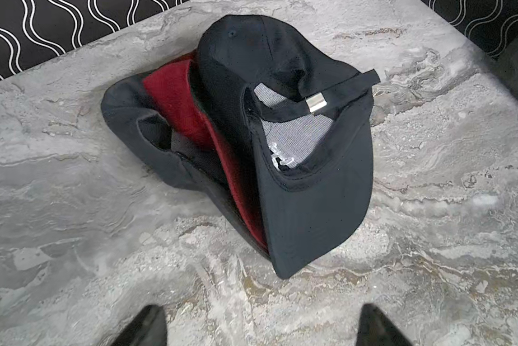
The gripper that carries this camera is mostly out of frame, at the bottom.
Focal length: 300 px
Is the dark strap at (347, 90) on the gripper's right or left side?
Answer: I'd say right.
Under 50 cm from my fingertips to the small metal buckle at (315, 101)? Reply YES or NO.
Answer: YES.
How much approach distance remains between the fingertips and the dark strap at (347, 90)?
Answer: 25.5 cm forward.
